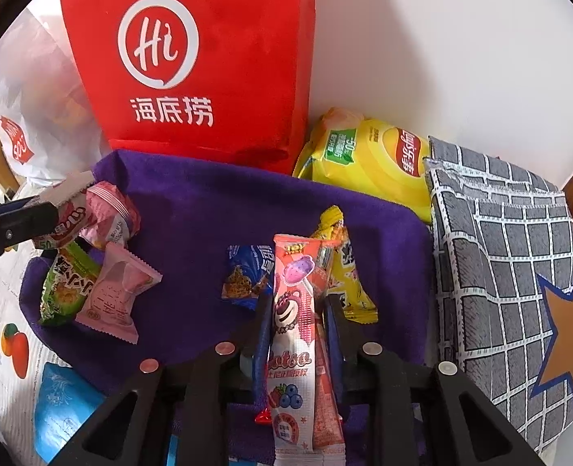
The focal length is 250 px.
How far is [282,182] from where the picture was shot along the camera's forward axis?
211 millimetres

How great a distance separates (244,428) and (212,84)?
0.241 meters

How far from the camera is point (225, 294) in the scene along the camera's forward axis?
0.170 meters

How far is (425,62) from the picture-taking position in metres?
0.189

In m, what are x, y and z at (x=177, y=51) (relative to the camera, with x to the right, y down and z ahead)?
(-0.081, -0.131, 0.133)

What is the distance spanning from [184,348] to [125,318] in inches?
2.02

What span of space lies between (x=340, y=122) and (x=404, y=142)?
70mm

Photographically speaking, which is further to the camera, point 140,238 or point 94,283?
point 140,238

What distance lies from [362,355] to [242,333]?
0.044 metres

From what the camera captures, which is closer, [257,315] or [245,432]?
[257,315]

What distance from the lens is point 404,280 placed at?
16.8 centimetres

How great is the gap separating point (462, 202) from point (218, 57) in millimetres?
218

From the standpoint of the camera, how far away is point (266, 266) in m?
0.179

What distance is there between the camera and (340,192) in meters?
0.206

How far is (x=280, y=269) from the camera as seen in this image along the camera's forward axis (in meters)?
0.118

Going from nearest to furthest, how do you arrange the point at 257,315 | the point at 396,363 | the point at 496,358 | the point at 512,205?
the point at 396,363 → the point at 257,315 → the point at 496,358 → the point at 512,205

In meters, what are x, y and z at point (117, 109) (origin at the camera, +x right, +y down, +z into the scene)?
(-0.172, -0.124, 0.188)

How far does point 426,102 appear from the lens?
0.227 m

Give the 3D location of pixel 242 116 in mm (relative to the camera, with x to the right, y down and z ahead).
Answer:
(-34, -89, 176)

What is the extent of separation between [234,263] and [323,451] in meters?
0.142

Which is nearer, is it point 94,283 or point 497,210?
point 94,283

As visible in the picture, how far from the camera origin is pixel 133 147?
0.755ft

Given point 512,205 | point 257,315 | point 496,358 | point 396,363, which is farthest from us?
point 512,205
